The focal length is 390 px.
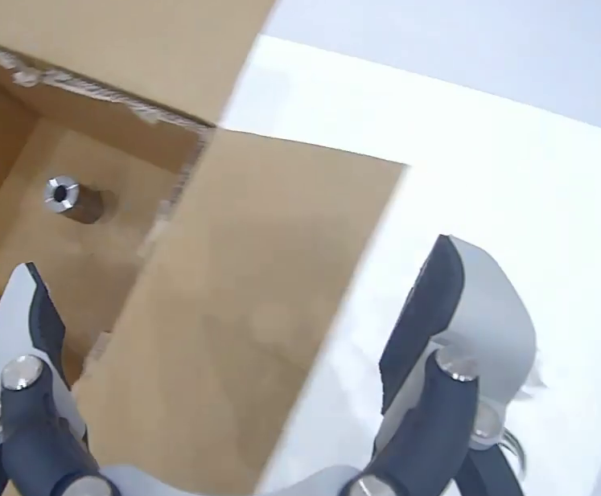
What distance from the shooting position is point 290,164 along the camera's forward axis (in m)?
0.22

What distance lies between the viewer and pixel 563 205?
366 millimetres

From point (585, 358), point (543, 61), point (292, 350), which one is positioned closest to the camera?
point (292, 350)

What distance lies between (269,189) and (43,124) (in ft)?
1.24

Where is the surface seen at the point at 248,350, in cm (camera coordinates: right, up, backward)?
(-2.7, -5.5, -20.5)

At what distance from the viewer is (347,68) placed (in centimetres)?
40.3

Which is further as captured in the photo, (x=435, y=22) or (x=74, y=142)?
(x=435, y=22)

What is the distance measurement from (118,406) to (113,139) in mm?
279

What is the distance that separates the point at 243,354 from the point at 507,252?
268 mm

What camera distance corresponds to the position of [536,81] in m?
1.05

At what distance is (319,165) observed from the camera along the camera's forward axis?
0.22m

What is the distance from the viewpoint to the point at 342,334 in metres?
0.36

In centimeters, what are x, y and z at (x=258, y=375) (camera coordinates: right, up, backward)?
(-2.1, -6.6, -20.1)

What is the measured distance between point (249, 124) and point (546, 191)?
0.943ft

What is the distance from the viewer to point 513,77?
1053 mm

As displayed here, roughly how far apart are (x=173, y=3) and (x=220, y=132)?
106 mm

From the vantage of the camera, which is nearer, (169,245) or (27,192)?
(169,245)

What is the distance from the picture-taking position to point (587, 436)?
1.120ft

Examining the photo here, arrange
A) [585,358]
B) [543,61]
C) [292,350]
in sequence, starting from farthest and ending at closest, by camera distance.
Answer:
1. [543,61]
2. [585,358]
3. [292,350]

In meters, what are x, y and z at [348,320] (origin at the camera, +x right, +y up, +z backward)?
(0.043, -0.067, -0.360)

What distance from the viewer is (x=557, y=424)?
343mm

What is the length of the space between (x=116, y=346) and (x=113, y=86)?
6.87 inches
